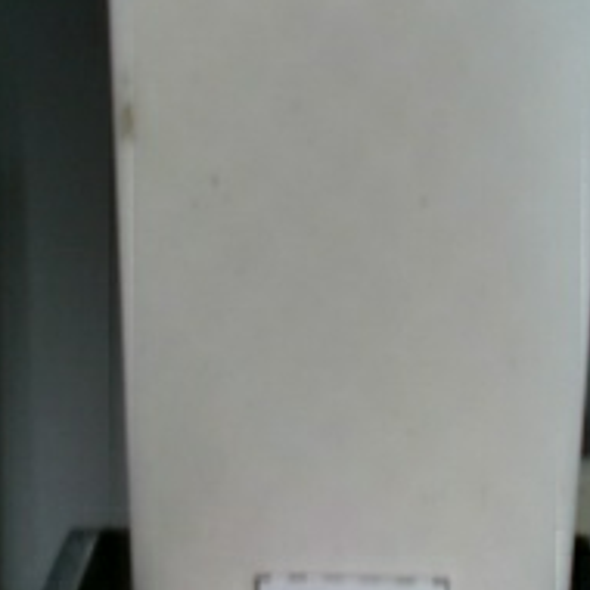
In camera coordinates, pixel [63, 131] has a depth of 9.2in.
Pixel [1, 69] sits 9.1in from the camera.
Pixel [26, 371] sits 9.8in from the camera.
Pixel [35, 473] sits 10.0in from the camera.
The z-distance from the camera to pixel [35, 48] is 9.1in.
In camera coordinates, pixel [116, 436] has a depth of 10.0in.
The camera is separated from pixel [116, 367] by 9.8in.
